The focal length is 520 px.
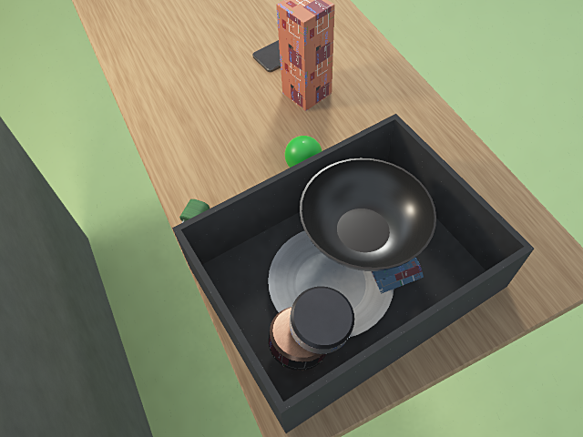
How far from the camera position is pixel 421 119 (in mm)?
996

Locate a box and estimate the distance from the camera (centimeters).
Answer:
(306, 49), 89.8 centimeters

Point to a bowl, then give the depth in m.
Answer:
[367, 214], 0.811 m

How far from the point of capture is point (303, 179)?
82.1 cm

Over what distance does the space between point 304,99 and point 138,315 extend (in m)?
1.105

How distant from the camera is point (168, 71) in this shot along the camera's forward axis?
109.7 cm

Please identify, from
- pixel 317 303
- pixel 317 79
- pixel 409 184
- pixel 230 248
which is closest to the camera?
pixel 317 303

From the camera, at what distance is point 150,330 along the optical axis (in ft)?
5.730

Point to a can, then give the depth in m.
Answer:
(322, 320), 0.678 m

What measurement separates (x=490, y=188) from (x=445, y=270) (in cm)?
18.9

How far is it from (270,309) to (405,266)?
0.703 feet

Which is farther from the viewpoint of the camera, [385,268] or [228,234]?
[228,234]

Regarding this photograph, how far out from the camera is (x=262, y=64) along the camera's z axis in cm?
108.6

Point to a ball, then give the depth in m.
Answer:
[301,149], 0.884 m

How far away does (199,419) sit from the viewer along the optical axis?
1585mm

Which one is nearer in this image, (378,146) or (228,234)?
(228,234)

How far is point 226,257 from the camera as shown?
2.776 ft

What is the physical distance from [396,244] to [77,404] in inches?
27.36

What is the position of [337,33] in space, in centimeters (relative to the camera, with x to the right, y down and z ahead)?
(10.1, -40.7, 114.3)

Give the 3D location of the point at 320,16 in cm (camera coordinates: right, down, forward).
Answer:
(4.8, -33.6, 86.7)

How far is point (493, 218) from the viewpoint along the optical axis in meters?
0.734
